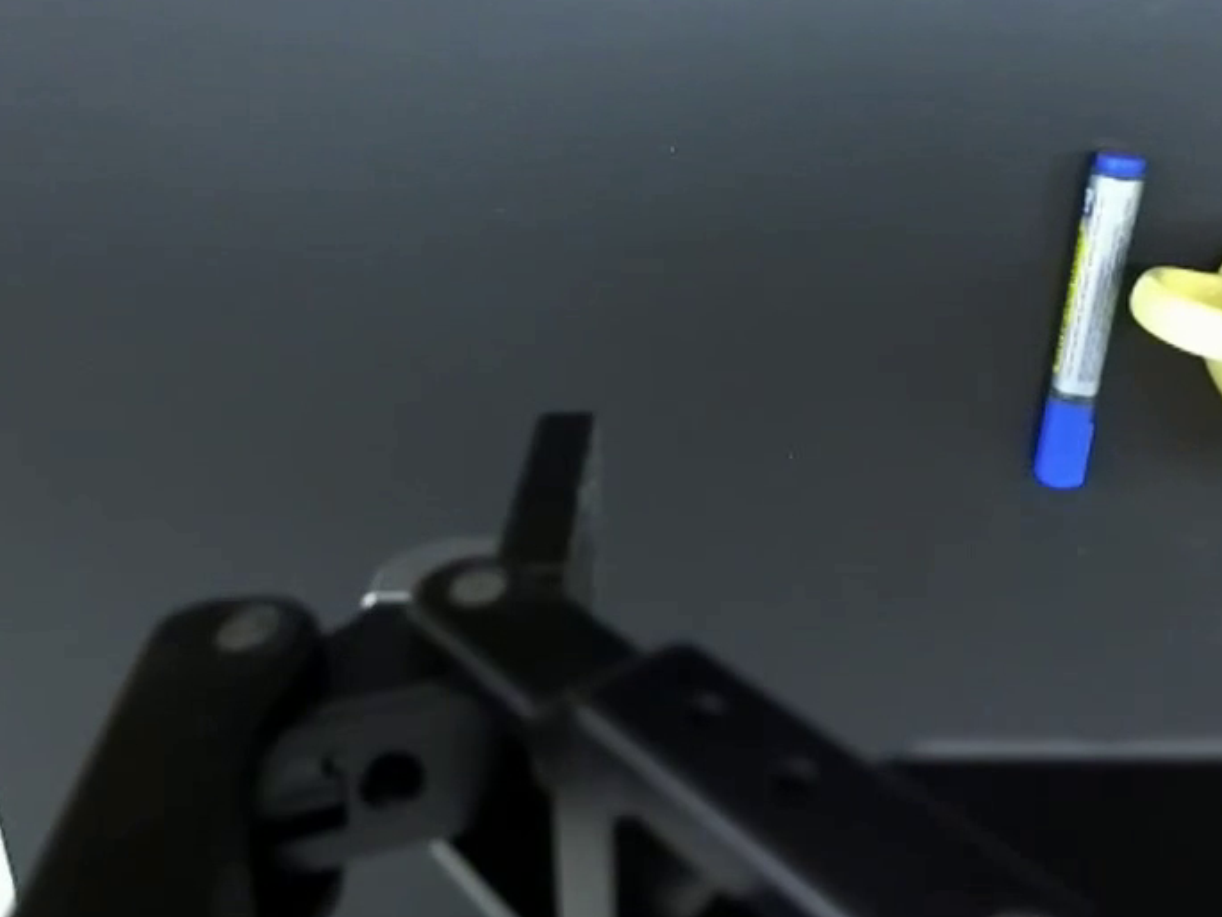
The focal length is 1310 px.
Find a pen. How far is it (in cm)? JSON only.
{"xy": [1114, 179], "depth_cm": 45.5}
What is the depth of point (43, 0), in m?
0.49
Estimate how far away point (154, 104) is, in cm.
50.2
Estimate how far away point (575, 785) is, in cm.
9.4
